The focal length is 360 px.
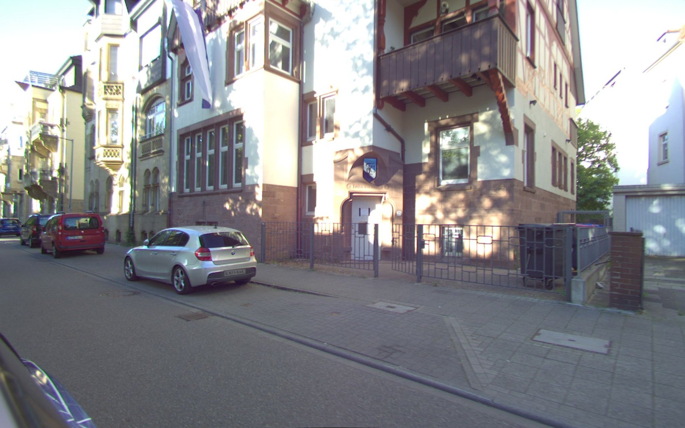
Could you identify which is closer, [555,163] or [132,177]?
[555,163]

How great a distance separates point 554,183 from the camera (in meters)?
14.2

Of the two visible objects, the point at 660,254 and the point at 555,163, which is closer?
the point at 660,254

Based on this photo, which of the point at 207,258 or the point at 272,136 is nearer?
the point at 207,258

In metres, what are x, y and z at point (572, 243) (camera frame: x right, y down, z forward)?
(3.95, 0.50, 5.98)

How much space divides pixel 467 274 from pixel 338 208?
14.7 feet

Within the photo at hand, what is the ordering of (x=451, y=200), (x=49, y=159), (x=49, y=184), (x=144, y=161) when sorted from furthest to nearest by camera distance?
1. (x=49, y=159)
2. (x=49, y=184)
3. (x=144, y=161)
4. (x=451, y=200)

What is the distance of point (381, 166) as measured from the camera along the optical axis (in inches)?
454

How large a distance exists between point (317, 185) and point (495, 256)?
6023mm

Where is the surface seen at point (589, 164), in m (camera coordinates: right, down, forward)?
(21.66, -3.99, 30.60)

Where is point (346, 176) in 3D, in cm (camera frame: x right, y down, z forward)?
(32, -116, 1150)

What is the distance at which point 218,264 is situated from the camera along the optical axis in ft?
24.0

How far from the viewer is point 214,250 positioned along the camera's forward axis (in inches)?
291

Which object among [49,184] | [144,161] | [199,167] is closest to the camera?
[199,167]

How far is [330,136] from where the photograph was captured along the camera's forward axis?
11925 millimetres

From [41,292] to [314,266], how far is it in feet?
20.6

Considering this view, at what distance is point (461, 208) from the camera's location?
1084 centimetres

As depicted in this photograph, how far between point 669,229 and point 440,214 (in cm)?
844

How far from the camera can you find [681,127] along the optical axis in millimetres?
24823

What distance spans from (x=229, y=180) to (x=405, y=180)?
640 cm

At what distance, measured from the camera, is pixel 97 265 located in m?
12.2

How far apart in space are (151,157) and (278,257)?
1036 centimetres

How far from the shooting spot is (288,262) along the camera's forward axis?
11260 mm
